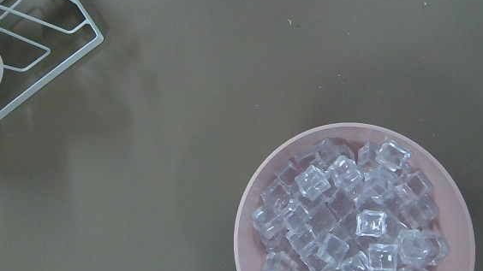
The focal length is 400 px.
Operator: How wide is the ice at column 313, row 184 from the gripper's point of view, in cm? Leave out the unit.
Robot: 2.7
